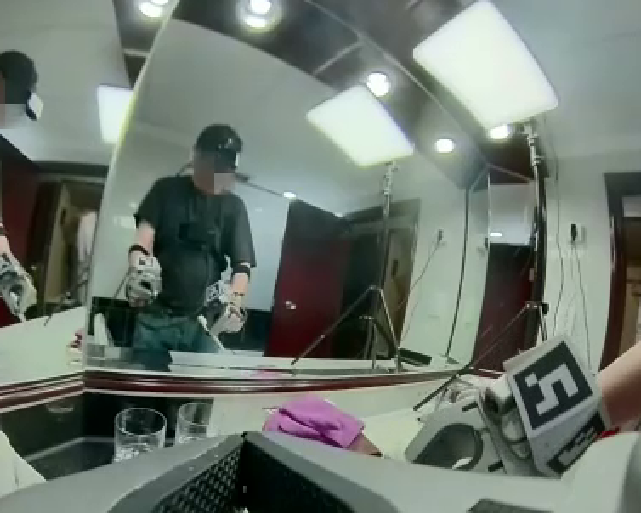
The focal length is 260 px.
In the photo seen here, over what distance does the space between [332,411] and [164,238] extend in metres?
0.89

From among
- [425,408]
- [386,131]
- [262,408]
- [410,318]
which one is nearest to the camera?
[262,408]

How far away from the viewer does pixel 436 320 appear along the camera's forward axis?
5.363 ft

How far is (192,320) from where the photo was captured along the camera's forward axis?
3.121 ft

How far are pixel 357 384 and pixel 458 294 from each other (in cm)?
121.9

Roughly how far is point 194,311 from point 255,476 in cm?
101.8

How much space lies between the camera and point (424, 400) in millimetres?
823

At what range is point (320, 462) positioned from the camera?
6.5 centimetres

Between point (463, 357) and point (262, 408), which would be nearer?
point (262, 408)

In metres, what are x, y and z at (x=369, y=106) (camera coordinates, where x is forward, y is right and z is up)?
(0.963, 0.206, 0.567)

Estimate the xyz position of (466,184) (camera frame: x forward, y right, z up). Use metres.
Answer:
(1.632, 0.932, 0.468)

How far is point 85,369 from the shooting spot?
0.856 ft

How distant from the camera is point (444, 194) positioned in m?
1.80

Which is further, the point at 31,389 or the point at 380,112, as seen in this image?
the point at 380,112

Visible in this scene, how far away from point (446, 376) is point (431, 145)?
111.4cm

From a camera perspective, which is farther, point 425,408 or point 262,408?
point 425,408

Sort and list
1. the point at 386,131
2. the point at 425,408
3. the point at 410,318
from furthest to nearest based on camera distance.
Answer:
the point at 410,318
the point at 386,131
the point at 425,408

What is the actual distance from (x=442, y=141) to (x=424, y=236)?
72.0 cm

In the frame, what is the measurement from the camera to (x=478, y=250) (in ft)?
5.30

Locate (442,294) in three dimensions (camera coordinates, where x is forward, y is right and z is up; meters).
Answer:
(1.650, 0.790, -0.221)

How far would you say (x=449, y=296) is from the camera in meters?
1.62

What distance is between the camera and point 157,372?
0.34 meters

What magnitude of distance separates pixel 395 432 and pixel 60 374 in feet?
2.56
